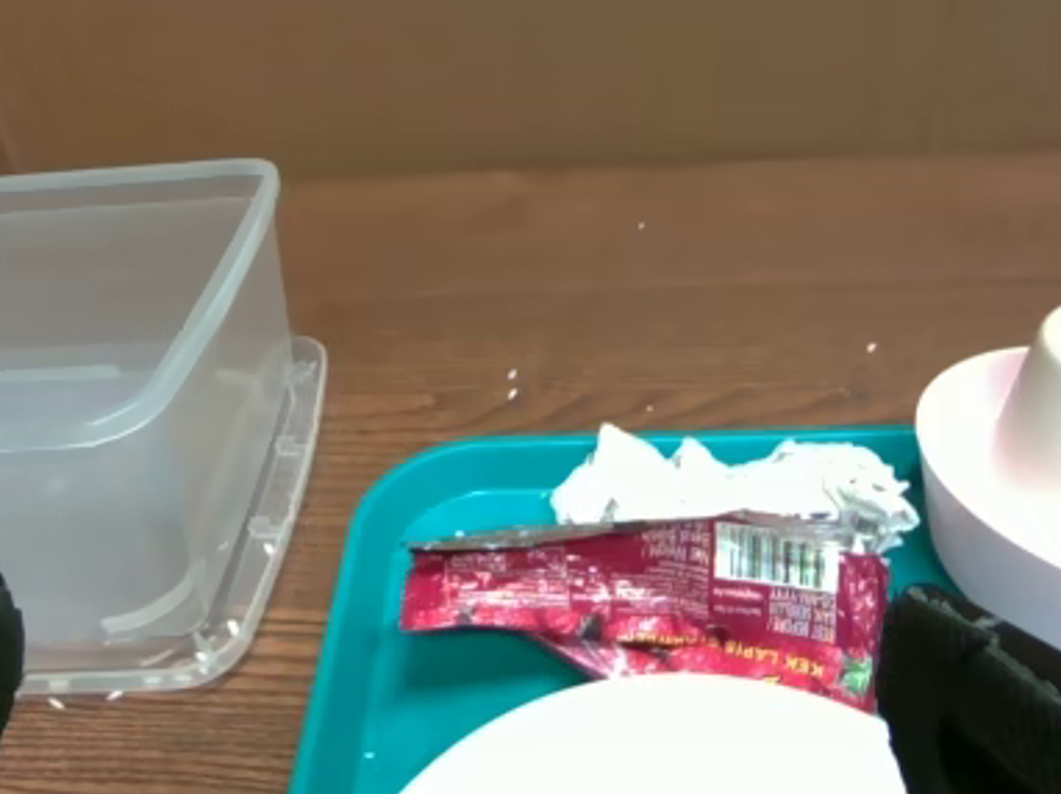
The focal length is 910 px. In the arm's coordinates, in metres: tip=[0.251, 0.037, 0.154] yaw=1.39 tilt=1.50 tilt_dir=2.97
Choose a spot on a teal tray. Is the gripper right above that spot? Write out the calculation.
Teal tray: pixel (409, 687)
Spot straight below the gripper: below the image
Gap right in the image ≈ -0.028 m
Gap up in the image ≈ 0.115 m
Image right, in the arm's axes = (cos(yaw), sin(yaw)) = (cos(1.39), sin(1.39)) = (0.180, 0.984)
Image up, in the arm's axes = (-sin(yaw), cos(yaw)) = (-0.984, 0.180)
Move = gap right · image right + gap up · image up = -0.028 · (0.180, 0.984) + 0.115 · (-0.984, 0.180) = (-0.118, -0.007) m
New position = tip + move = (0.251, 0.037) + (-0.118, -0.007) = (0.133, 0.030) m
Length of the move = √((-0.118)² + (-0.007)²) = 0.118 m
Lined up (within 0.02 m)? 0.118 ≥ 0.02, so no
